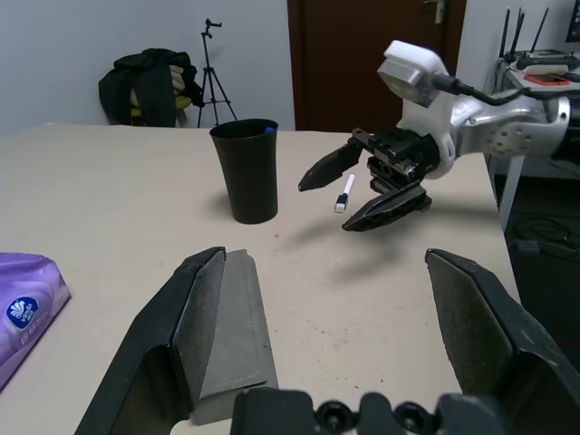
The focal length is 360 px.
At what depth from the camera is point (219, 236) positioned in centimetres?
43.1

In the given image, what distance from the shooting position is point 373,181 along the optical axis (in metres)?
0.375

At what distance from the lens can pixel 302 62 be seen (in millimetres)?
2111

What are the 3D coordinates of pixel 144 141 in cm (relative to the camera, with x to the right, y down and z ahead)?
(-33.4, -17.4, 81.3)

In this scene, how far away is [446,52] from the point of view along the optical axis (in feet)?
6.017

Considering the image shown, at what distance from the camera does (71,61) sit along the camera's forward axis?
1523mm

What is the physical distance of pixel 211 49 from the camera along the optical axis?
219.2 cm

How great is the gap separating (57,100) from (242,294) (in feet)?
5.399

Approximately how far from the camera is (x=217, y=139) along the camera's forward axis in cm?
39.5

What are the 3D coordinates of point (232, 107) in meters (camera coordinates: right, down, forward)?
(-0.383, -0.732, 2.358)

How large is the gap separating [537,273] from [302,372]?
1499 mm

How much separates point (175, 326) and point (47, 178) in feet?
2.364

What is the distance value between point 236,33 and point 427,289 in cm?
217.9

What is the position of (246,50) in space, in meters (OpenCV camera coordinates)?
(-0.262, -1.015, 2.147)

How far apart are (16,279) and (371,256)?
1.065ft

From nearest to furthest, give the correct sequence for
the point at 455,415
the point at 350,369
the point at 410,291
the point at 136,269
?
the point at 455,415 → the point at 350,369 → the point at 410,291 → the point at 136,269

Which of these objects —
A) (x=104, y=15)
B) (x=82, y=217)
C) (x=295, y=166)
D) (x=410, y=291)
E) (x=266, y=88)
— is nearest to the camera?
(x=410, y=291)

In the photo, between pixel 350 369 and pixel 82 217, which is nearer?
pixel 350 369

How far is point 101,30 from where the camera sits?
1.612 meters

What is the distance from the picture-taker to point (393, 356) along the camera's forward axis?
26.2 centimetres

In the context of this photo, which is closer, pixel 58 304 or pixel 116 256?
pixel 58 304

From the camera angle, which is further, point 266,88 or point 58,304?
point 266,88

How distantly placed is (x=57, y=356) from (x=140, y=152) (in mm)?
532
